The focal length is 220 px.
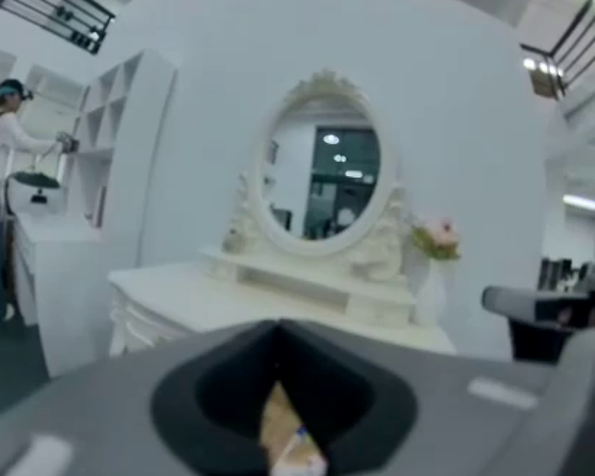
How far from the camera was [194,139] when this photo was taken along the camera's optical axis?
97.5cm

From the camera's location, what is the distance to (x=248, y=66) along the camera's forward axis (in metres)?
0.88

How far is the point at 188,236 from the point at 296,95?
2.645 ft

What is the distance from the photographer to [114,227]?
3.067 feet

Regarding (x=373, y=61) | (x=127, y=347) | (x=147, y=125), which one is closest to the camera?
(x=127, y=347)

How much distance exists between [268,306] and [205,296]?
0.18 m

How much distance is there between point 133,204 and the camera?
1.01 meters

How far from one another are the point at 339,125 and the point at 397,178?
11.31 inches

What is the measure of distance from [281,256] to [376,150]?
500mm

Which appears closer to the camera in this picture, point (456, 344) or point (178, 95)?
point (456, 344)

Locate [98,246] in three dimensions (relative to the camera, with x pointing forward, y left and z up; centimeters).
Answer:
(86.6, 101.1, -7.3)

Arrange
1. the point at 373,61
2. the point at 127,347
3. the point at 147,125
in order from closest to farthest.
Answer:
the point at 127,347 < the point at 373,61 < the point at 147,125

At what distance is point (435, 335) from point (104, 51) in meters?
3.73

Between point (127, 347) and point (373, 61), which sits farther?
point (373, 61)

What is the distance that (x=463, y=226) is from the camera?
65.4cm

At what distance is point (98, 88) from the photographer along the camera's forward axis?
999 millimetres

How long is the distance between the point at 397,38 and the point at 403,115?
38.6 centimetres

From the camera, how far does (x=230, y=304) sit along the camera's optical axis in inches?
22.97

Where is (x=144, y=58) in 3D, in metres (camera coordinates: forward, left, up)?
(0.819, 0.855, 1.007)

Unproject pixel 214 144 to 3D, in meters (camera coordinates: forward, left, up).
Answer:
(0.937, 0.393, 0.443)

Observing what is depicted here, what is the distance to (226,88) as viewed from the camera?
0.92 m

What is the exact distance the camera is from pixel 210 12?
3.170 ft

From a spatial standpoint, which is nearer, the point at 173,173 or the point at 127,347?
the point at 127,347
